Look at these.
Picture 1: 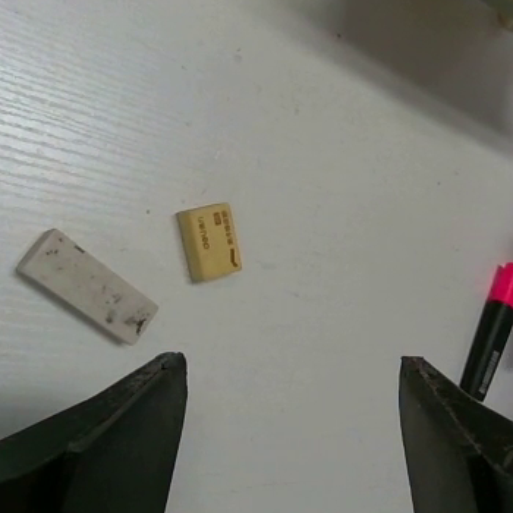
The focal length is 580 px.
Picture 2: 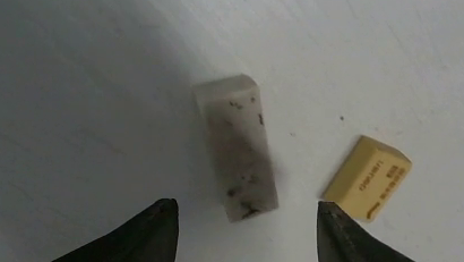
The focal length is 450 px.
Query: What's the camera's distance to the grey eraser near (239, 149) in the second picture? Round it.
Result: ~15 cm
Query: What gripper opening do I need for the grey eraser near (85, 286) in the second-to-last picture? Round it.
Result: ~2 cm
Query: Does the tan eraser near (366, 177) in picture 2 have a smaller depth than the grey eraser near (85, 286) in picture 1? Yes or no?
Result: yes
